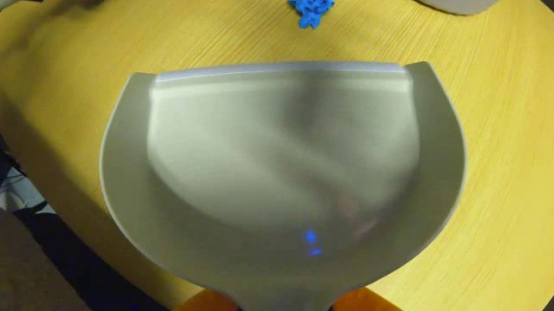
Question: camera to the surface at (280, 275) longer than camera to the surface at (481, 259)?
Answer: no

Question: Find the depth of the surface at (364, 6). No need to be exact. Write numbers in words.
Answer: twenty-five centimetres

Question: Which of these is closer to the viewer: the surface at (288, 195) or the surface at (493, 202)?
Answer: the surface at (288, 195)

Question: What's the camera's distance to the surface at (473, 230)? No need to be exact. Write numbers in words.
Answer: twenty-one centimetres

Question: Please report the distance between the lens and the surface at (97, 231). No need to be exact. Write numbers in words.
Answer: twenty-two centimetres

